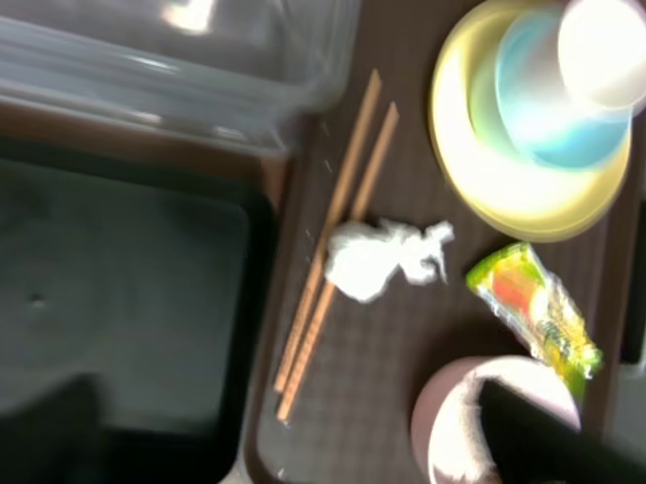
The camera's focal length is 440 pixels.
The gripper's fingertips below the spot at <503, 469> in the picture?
No.
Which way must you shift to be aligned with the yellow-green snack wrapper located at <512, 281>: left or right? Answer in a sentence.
The side of the gripper that the yellow-green snack wrapper located at <512, 281> is on is the right.
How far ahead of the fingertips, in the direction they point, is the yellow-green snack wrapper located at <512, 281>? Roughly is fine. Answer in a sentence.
Projected onto the approach axis, the distance from the fingertips to the yellow-green snack wrapper located at <512, 281> comes to 9 inches.
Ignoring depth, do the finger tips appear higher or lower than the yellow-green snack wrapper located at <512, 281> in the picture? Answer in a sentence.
In the picture, the finger tips appear lower than the yellow-green snack wrapper located at <512, 281>.
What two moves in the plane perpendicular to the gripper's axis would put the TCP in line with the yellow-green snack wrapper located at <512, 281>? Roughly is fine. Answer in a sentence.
Move the gripper 7 inches to the right and 4 inches down.
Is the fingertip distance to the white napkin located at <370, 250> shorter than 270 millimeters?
Yes.
